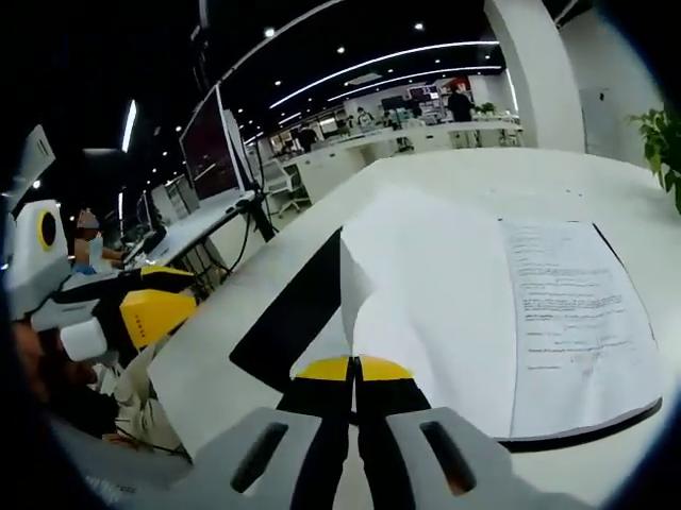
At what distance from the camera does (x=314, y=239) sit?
1.438 ft

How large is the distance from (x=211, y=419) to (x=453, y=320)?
0.864 feet

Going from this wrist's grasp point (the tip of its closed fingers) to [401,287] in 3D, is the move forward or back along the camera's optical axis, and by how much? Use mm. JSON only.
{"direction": "forward", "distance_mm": 126}

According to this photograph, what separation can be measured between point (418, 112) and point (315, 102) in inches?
114.38

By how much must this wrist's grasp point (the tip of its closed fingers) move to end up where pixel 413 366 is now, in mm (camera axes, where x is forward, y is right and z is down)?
(31, 45, 20)

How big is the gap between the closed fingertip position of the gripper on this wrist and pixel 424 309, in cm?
10.7

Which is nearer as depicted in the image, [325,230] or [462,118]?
[325,230]

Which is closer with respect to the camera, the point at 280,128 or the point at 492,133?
the point at 492,133

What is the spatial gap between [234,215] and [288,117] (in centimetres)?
609.9

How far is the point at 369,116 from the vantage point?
16.231 ft

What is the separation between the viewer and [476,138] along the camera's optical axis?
345.8 cm

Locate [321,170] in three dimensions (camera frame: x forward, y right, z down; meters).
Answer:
(2.554, -0.339, -1.092)

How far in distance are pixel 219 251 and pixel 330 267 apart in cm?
170.3

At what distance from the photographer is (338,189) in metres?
0.721

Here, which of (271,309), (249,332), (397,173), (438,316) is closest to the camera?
(438,316)

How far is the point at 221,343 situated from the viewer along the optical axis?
25.6 cm

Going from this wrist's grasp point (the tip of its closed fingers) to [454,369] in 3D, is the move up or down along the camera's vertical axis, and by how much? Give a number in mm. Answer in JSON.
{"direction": "down", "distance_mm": 21}

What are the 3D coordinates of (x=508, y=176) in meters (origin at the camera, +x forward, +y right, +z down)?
(0.434, 0.397, -0.211)

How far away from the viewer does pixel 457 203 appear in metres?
0.385

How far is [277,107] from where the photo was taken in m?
4.608

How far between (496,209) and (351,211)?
308mm

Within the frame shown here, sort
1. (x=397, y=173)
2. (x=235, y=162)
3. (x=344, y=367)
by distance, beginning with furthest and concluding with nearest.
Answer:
1. (x=397, y=173)
2. (x=235, y=162)
3. (x=344, y=367)

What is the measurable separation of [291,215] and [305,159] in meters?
0.822

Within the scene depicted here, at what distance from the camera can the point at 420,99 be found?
3708mm

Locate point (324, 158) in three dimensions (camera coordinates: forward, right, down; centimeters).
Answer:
(246.7, -30.7, -121.2)

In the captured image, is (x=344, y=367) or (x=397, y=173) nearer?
(x=344, y=367)

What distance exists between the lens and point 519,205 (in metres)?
0.313
